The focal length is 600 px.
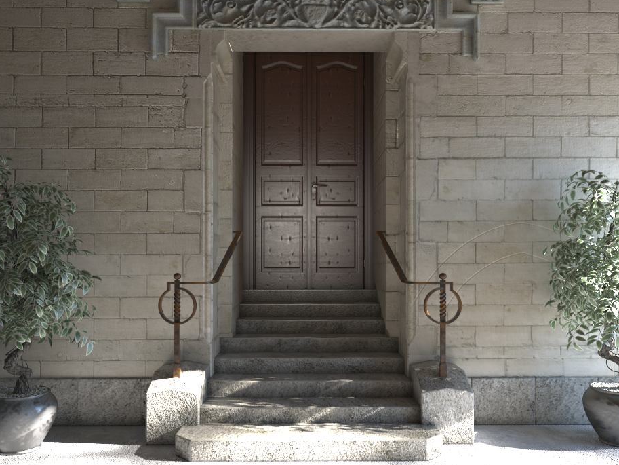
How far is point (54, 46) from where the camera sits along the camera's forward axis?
3907mm

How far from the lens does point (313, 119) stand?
510 cm

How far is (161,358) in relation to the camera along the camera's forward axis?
12.6 ft

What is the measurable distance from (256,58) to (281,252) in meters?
1.65

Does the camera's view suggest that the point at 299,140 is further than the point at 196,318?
Yes

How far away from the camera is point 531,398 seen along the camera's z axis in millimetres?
3822

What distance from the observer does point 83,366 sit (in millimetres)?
3827

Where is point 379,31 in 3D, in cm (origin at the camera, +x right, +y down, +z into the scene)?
(45, -130, 393)

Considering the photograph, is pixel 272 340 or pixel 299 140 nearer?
pixel 272 340

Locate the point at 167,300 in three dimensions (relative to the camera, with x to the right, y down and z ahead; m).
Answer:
(-0.91, 0.44, 3.85)

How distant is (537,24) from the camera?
3.94m

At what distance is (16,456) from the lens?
3208mm

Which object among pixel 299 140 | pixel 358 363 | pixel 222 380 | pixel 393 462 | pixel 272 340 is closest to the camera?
pixel 393 462

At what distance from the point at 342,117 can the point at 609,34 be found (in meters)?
2.06

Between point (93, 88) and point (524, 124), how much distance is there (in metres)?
2.79

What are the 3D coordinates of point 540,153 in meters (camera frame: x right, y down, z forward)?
(1.49, -0.51, 3.90)

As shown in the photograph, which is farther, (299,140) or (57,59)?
(299,140)

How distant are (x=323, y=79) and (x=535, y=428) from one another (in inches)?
125

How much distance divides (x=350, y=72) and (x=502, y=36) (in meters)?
1.50

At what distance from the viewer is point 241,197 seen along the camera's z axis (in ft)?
16.0

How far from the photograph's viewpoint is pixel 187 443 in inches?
124

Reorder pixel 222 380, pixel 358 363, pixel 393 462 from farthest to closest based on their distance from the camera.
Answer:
pixel 358 363 > pixel 222 380 > pixel 393 462

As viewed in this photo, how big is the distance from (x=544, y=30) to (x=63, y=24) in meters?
3.10
